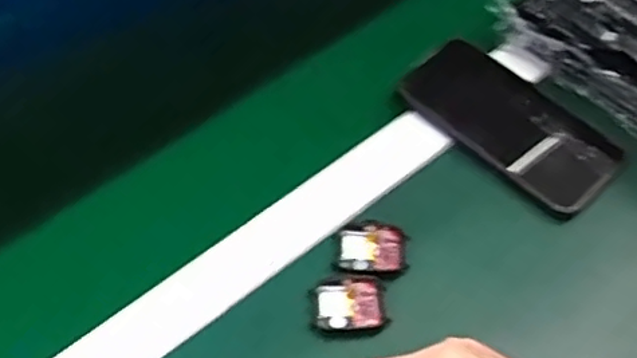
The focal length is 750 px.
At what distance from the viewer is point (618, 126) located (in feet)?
1.783

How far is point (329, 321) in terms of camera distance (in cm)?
45.5

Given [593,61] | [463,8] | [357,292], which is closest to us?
[357,292]

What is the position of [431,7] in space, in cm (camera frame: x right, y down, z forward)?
(9.1, -13.9, 61.3)

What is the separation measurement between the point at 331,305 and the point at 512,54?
25.5 centimetres

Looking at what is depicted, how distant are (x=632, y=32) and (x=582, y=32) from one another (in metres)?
0.036

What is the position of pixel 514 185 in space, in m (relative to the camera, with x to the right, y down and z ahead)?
(0.133, 0.005, 0.513)

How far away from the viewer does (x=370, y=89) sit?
0.610 metres

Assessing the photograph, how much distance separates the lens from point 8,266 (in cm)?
55.5

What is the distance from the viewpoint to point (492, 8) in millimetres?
577

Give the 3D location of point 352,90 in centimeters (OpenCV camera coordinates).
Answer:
(2.7, -7.2, 60.9)

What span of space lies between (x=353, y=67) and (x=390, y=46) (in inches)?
1.48

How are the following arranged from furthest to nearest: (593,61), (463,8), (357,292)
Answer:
(463,8) → (593,61) → (357,292)

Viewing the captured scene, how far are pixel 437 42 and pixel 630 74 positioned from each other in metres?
0.154

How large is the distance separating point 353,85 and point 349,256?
18.1cm

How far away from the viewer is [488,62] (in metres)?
0.563

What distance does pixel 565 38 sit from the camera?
54.1 cm

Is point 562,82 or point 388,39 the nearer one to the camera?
point 562,82

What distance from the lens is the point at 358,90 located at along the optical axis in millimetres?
611

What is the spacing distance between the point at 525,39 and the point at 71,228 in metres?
0.372

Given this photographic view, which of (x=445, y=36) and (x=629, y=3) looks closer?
(x=629, y=3)

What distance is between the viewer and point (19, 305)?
0.559 metres
